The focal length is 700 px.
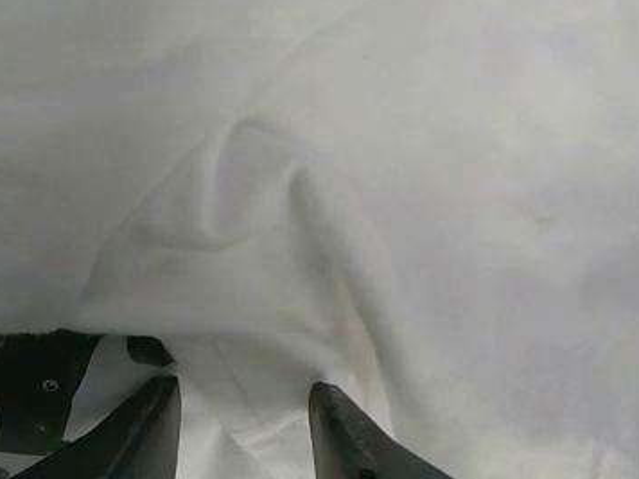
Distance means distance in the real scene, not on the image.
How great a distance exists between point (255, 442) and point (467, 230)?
6.9cm

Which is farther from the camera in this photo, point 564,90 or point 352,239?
point 564,90

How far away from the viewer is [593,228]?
0.597 ft

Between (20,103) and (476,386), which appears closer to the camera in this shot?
(20,103)

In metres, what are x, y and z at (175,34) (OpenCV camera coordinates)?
(-0.024, -0.033, 0.115)

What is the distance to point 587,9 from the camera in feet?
0.536

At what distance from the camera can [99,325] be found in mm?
120

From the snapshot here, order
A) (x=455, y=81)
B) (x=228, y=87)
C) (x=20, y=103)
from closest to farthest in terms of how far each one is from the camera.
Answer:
(x=20, y=103)
(x=228, y=87)
(x=455, y=81)

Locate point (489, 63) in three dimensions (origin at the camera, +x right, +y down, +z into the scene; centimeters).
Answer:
(3.5, -3.7, 15.6)

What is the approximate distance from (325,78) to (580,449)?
4.05 inches

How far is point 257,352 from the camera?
0.143m

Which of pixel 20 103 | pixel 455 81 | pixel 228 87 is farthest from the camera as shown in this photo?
pixel 455 81

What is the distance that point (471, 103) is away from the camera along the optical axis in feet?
0.515

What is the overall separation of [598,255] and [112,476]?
0.138 metres

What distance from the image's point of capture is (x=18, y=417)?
12.4 centimetres

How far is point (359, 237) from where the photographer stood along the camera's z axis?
0.144 m

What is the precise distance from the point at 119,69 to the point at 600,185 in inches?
4.90

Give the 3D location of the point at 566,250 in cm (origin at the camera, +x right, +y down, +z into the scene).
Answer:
(6.0, 0.3, 17.8)

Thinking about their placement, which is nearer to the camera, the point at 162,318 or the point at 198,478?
the point at 162,318

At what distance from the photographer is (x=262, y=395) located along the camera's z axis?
0.502 feet

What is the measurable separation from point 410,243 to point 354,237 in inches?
0.61

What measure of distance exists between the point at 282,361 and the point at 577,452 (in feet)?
0.240

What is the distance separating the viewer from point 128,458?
0.096 meters
